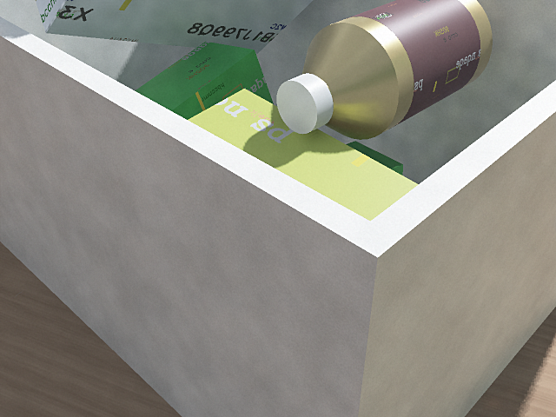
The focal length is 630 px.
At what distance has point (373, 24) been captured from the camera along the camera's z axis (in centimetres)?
34.6

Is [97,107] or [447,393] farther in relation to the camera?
[447,393]

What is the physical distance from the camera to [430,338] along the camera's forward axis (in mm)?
263

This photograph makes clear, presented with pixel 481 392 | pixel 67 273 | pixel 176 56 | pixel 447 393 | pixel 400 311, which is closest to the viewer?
pixel 400 311

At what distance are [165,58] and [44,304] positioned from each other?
0.257 m

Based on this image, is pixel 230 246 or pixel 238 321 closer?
pixel 230 246

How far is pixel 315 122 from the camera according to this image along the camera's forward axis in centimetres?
33.2

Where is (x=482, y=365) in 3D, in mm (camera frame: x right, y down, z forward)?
(119, 91, 364)

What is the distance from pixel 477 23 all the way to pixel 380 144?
18.9 centimetres

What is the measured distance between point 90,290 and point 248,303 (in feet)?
0.605

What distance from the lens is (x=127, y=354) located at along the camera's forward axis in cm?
41.5

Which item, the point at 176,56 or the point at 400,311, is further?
the point at 176,56

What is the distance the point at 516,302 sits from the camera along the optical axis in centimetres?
35.7

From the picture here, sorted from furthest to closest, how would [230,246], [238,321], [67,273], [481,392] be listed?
1. [67,273]
2. [481,392]
3. [238,321]
4. [230,246]

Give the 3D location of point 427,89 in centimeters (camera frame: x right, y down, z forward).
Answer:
(8.7, -6.9, 36.3)

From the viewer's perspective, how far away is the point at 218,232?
0.817 feet

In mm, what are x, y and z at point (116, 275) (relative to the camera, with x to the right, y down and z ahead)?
(-92, 38, 358)

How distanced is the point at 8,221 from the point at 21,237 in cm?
1.8

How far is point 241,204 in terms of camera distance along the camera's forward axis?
0.227 m

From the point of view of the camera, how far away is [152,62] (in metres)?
0.586

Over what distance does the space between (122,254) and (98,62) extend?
0.266 meters

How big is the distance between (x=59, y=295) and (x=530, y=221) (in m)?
0.337

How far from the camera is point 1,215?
0.483 m
